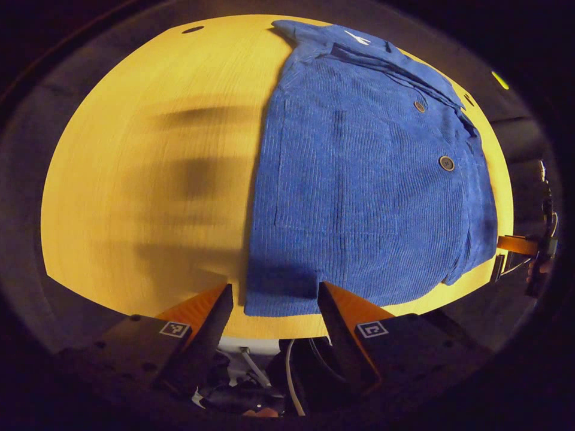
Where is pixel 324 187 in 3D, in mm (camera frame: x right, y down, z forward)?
(32, -28, 160)

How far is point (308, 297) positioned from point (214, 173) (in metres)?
0.146

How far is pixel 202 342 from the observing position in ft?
0.225

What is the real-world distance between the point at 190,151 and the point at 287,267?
0.145m

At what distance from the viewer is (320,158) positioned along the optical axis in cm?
16.1

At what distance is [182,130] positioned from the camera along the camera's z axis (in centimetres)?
15.1

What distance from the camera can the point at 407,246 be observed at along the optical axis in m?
0.165

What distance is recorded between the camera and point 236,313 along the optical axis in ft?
0.489

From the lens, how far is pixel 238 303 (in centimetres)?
14.9

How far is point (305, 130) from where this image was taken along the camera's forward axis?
15.9 cm

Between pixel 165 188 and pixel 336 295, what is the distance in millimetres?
172

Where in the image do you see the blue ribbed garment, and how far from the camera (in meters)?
[370,179], 0.167 meters

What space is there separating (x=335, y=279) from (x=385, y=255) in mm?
55

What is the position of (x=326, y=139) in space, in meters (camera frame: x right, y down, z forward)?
(0.037, -0.080, 0.163)

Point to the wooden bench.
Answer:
(142, 179)

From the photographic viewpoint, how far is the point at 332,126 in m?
0.163
